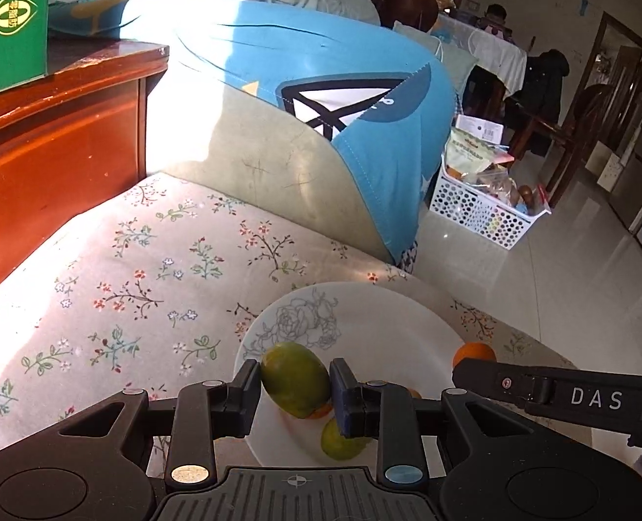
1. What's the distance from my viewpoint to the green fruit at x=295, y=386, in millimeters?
141
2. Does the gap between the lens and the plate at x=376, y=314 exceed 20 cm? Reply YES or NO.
YES
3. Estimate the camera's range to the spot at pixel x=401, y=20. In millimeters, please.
1613
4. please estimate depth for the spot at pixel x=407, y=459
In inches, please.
2.5
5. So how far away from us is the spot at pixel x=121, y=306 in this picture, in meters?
0.268
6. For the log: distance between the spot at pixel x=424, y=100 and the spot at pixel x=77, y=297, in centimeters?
34.1
